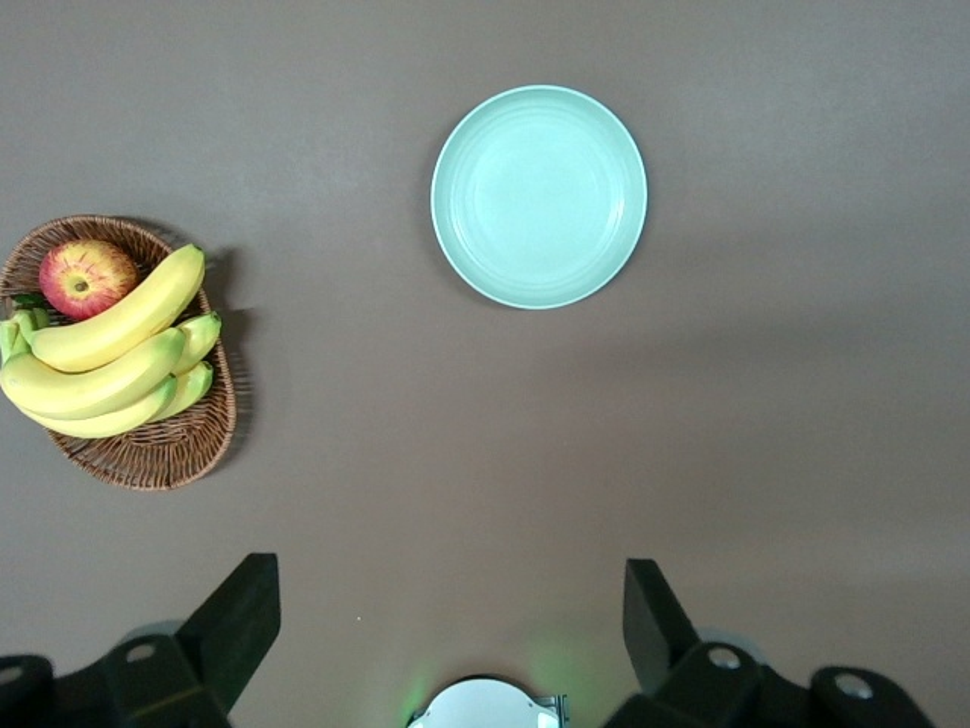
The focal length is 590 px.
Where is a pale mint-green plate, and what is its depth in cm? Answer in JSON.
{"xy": [540, 178], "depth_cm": 55.3}
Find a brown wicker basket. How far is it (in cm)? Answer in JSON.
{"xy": [170, 454], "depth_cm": 61.5}
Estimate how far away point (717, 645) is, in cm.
11.0
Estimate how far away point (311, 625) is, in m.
0.693
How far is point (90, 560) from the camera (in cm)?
66.7
